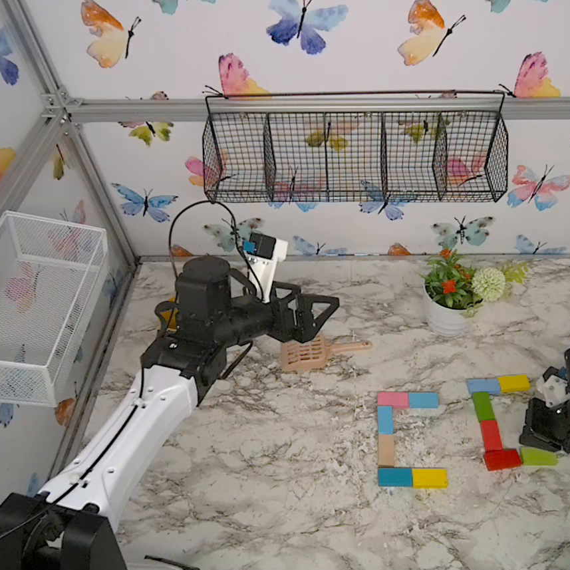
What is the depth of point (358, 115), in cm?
94.8
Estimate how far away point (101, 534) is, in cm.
40.6
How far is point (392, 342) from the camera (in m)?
1.082
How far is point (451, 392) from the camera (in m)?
0.996
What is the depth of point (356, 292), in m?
1.167
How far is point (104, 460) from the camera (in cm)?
46.1
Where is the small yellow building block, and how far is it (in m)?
(420, 478), 0.882 m
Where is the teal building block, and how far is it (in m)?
(392, 476), 0.890 m
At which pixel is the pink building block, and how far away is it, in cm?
(398, 400), 97.9 cm
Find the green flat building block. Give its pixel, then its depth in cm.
(483, 406), 98.8 cm
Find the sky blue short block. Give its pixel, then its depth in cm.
(416, 400), 98.4 cm
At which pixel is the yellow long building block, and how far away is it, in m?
(520, 382), 0.995 m
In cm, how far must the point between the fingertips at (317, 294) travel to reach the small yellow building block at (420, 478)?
38.2
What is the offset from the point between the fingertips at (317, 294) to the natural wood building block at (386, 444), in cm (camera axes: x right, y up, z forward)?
11.9, -27.2, 14.8
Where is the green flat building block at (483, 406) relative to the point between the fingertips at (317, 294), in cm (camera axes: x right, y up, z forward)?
31.6, -21.6, 21.5
